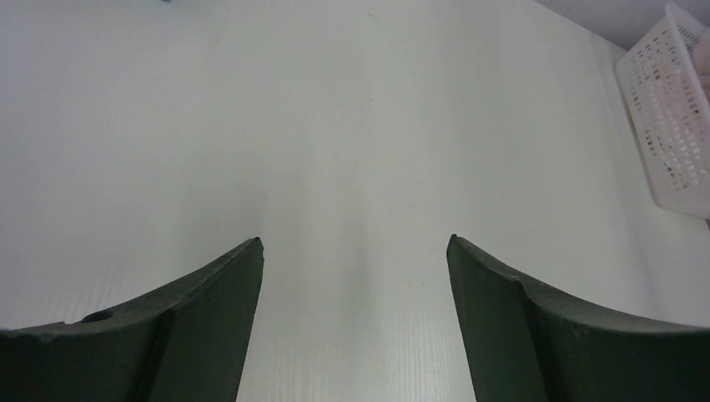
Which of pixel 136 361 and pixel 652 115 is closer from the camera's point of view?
pixel 136 361

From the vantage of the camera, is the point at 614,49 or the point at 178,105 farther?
the point at 614,49

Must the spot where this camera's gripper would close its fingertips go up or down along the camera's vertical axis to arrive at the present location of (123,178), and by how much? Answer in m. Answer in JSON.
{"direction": "up", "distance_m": 0.034}

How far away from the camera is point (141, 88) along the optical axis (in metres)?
0.26

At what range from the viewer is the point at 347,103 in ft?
1.13

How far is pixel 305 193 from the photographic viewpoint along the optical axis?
0.29m

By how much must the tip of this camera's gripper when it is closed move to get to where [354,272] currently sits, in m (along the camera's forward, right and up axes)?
(0.144, -0.003, -0.038)

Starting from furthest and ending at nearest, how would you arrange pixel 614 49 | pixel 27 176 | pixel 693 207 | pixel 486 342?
pixel 614 49 → pixel 693 207 → pixel 27 176 → pixel 486 342

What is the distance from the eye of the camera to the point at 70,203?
222mm

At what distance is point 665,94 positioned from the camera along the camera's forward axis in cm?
55.3

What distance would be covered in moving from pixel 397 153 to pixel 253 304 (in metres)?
0.25

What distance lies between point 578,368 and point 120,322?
8.4cm

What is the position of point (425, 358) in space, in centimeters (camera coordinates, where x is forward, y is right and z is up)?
(29.8, 5.3, -12.9)

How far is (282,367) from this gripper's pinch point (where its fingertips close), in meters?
0.15

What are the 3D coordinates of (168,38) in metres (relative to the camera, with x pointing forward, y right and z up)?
(0.284, -0.152, 0.130)

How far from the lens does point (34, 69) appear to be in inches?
9.29

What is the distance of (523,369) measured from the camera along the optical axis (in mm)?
82

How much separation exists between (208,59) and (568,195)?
1.430 feet

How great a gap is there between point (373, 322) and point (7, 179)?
0.835ft

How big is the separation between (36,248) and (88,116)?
9.1 cm

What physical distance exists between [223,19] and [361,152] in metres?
0.17

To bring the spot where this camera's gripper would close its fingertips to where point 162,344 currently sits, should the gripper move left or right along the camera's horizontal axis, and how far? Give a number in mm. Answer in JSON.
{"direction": "left", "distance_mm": 38}

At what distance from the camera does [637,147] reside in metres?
0.59

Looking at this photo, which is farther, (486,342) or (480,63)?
(480,63)

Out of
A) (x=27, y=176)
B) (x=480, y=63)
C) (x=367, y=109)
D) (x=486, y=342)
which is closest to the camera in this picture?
(x=486, y=342)

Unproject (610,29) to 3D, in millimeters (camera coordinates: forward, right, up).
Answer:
(653, 454, 315)

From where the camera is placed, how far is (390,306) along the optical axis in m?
0.30
